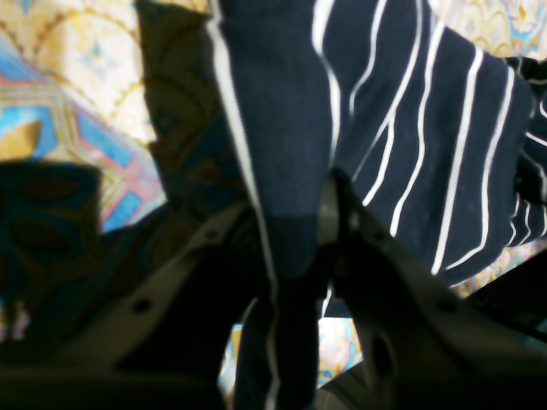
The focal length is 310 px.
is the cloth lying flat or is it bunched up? It's bunched up, with a raised fold near the middle of the view.
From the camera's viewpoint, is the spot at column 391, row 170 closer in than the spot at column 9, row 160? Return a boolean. False
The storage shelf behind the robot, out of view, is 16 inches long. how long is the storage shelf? The storage shelf is 16 inches long.
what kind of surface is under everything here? It's a surface with an ornate pattern in cream, gold, blue and some red.
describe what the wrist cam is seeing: A dark cloth with thin white stripes is rumpled over a colourful patterned surface. Dark, blurry gripper parts show along the bottom of the frame, close to a raised fold of the cloth. Strong light leaves deep shadows on the left.
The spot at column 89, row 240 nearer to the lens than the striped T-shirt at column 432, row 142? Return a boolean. True
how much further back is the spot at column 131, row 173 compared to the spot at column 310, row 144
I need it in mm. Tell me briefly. Close to 27 millimeters.
